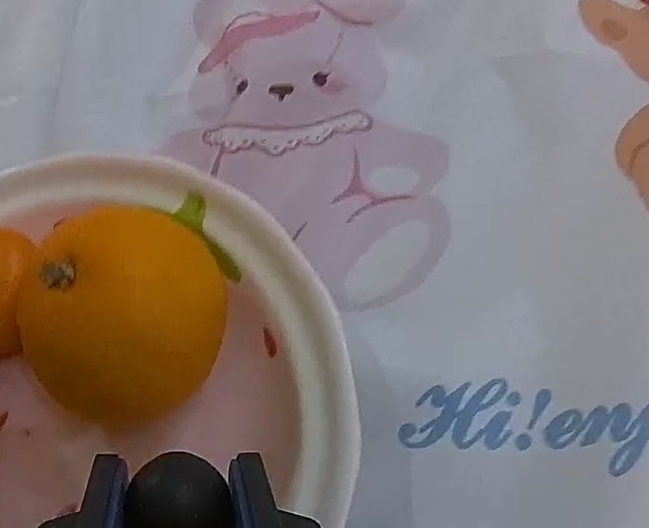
1. Let me check the distance from the spot at (537,371) to the spot at (206,57).
A. 167 mm
B. 277 mm
A
2. The spot at (448,346) is how far from the spot at (235,201)?
A. 126 mm
B. 75 mm
B
3. Let me know the depth of the spot at (537,371).
A. 21 mm
B. 41 mm
C. 149 mm
D. 78 mm
C
4. The spot at (206,57) is further than the spot at (448,346) by how much?
A. 32 mm
B. 61 mm
B
5. What distance is there between the spot at (122,181) and the spot at (553,466)?
A. 78 mm
B. 321 mm
C. 651 mm
D. 158 mm
D
6. What's the camera depth reading for the spot at (122,181)?
A. 275 mm
B. 184 mm
B
7. Give me the depth of the spot at (101,120).
A. 209 mm
B. 55 mm
C. 108 mm
D. 28 mm
A
